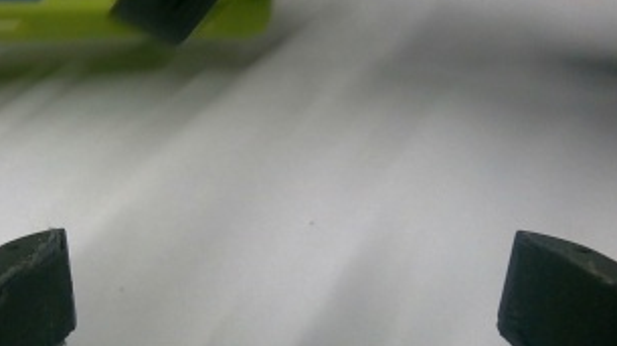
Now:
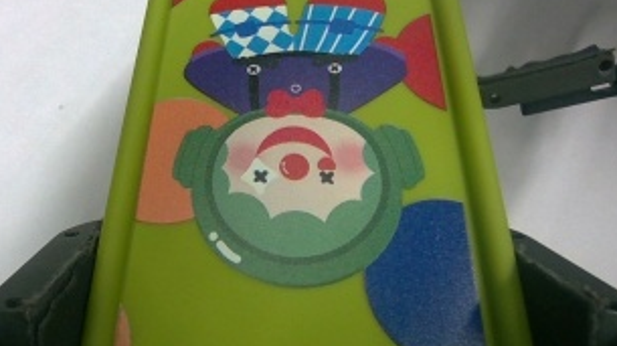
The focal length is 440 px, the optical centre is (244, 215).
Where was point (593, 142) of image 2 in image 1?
[531, 158]
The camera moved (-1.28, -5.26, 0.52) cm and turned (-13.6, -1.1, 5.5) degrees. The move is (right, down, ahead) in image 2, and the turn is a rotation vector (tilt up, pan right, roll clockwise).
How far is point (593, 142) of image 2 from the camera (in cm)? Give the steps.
Same point in image 1: (531, 158)
Lens distortion: small
Corrected for the turn = (531, 158) rotated by (13.6, 1.1, -5.5) degrees = (552, 14)
Shift in y = 14 - 142 = -128 px
Pixels from centre = 14 - 215 = -201 px
Depth = (focal length * move down - pixels from centre * move ahead) / shift = (440 * (-5.26) - (-201) * 0.52) / (-128) = (-2314.4 - (-104.52)) / (-128) = -2209.88 / (-128) = 17.3 cm
